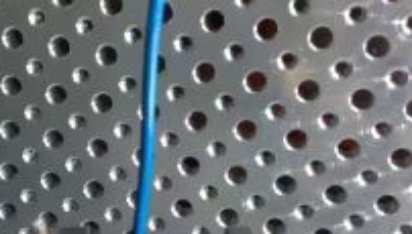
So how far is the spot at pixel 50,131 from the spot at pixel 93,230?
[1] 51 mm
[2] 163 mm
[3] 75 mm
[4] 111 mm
1
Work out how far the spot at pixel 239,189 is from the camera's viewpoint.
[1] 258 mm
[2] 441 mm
1
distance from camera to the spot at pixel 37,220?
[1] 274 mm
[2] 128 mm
1
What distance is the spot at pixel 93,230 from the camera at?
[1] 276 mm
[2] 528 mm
1
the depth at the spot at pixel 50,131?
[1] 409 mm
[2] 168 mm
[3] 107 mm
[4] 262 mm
4
